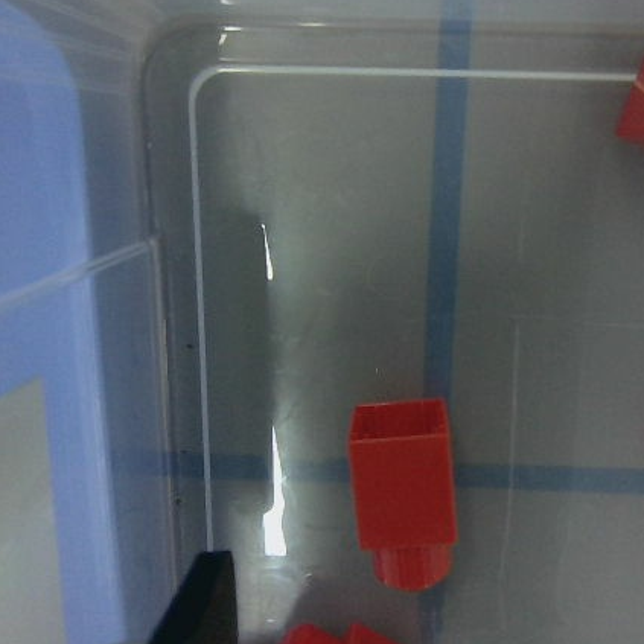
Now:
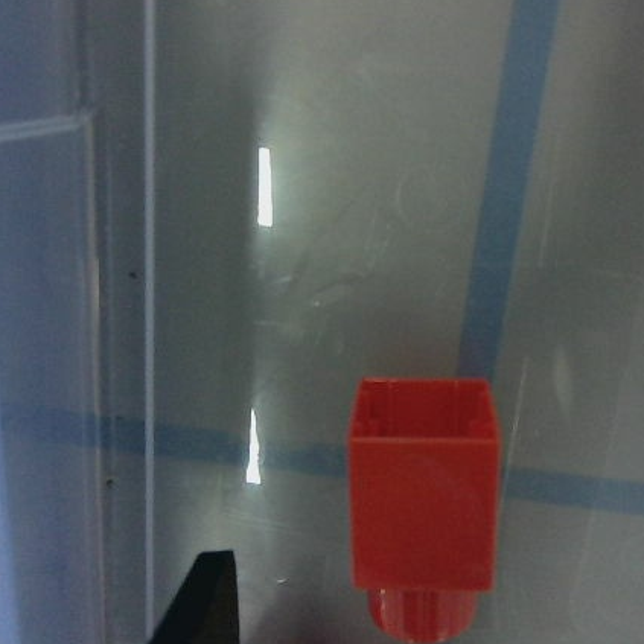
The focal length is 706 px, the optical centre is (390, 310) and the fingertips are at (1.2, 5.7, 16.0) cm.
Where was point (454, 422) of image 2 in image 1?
[422, 428]
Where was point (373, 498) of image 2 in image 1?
[369, 483]
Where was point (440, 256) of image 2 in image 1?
[403, 314]
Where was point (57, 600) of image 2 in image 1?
[147, 584]
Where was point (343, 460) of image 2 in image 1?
[349, 468]
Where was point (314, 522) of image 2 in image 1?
[332, 518]
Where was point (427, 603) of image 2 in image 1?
[414, 557]
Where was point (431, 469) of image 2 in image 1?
[405, 458]
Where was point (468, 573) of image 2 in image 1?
[438, 529]
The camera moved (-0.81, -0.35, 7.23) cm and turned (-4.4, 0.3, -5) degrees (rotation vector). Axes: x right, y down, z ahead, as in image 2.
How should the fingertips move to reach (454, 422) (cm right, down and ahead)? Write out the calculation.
Same point in image 1: (422, 428)
Lens distortion: small
Without the rotation = (422, 428) rotated by (4.4, -0.3, 5) degrees = (410, 375)
Parallax in y = 375 - 422 = -47 px
Pixels from centre = 375 - 310 = 65 px
Depth = (focal length * move down - pixels from centre * move ahead) / parallax = (706 * (-0.35) - 65 * 7.23) / (-47) = (-247.1 - 469.95) / (-47) = -717.05 / (-47) = 15.3 cm
Right of the camera = (x - centre x) * depth / focal length = (454 - 390) * 15.3 / 706 = 1.4 cm
Down from the camera = (y - centre y) * depth / focal length = (422 - 310) * 15.3 / 706 = 2.4 cm
From the fingertips = (right, down, depth) - fingertips = (1.4, 2.4, 15.3) - (1.2, 5.7, 16.0) = (0.2, -3.3, -0.7) cm
Between the fingers? no
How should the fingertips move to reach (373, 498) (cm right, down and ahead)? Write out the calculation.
Same point in image 1: (369, 483)
Lens distortion: small
Without the rotation = (369, 483) rotated by (4.4, -0.3, 5) degrees = (353, 424)
Parallax in y = 424 - 498 = -74 px
Pixels from centre = 424 - 310 = 114 px
Depth = (focal length * move down - pixels from centre * move ahead) / parallax = (706 * (-0.35) - 114 * 7.23) / (-74) = (-247.1 - 824.22) / (-74) = -1071.32 / (-74) = 14.5 cm
Right of the camera = (x - centre x) * depth / focal length = (373 - 390) * 14.5 / 706 = -0.3 cm
Down from the camera = (y - centre y) * depth / focal length = (498 - 310) * 14.5 / 706 = 3.9 cm
From the fingertips = (right, down, depth) - fingertips = (-0.3, 3.9, 14.5) - (1.2, 5.7, 16.0) = (-1.5, -1.8, -1.5) cm
Between the fingers? no
